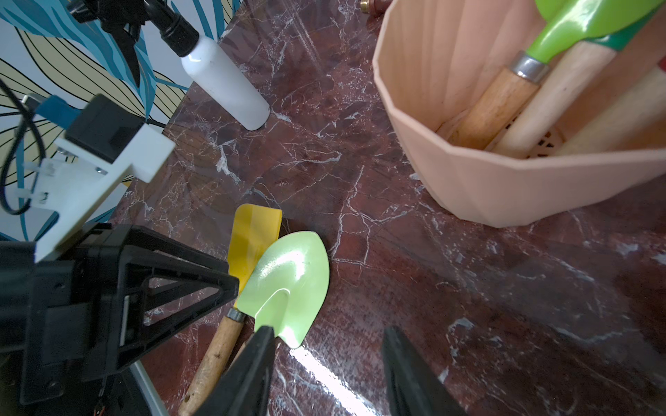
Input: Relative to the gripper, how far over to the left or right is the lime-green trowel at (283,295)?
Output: Probably 44 millimetres left.
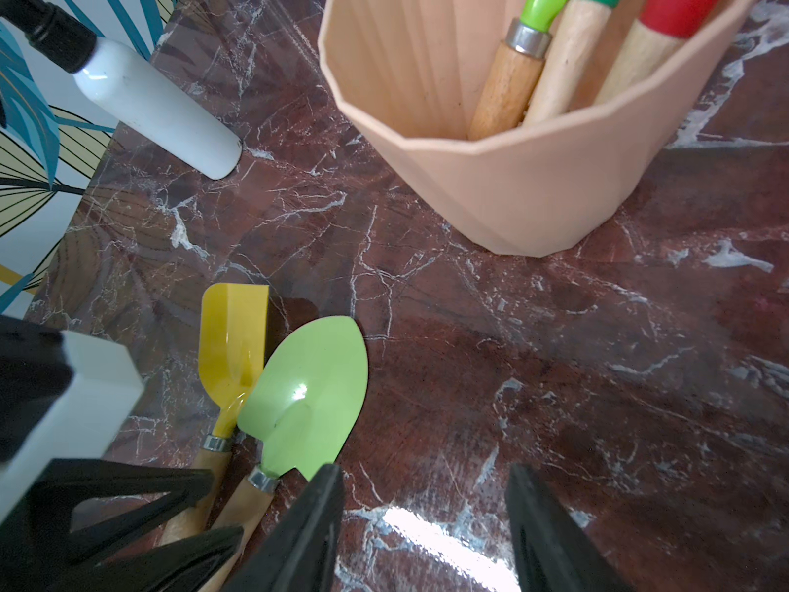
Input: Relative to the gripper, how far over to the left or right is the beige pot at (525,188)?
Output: Probably 31 millimetres right.
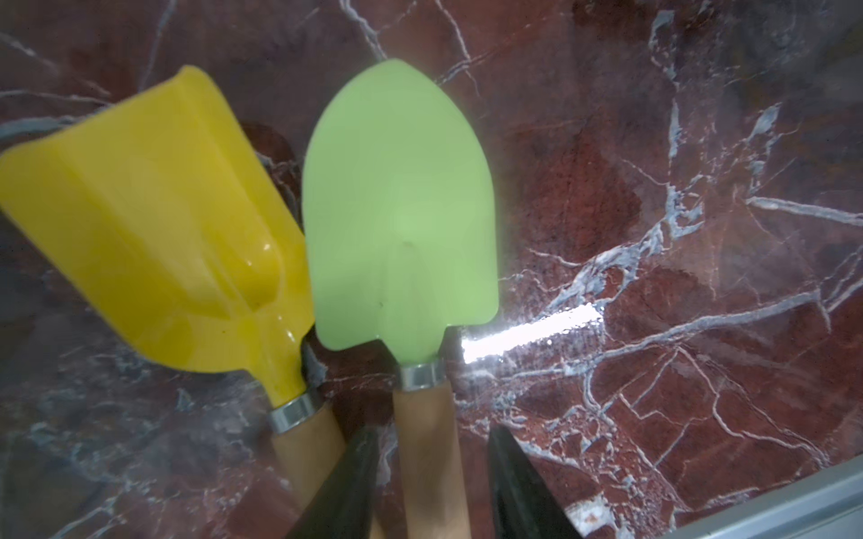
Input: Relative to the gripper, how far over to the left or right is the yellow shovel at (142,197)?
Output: Probably 91 millimetres left.
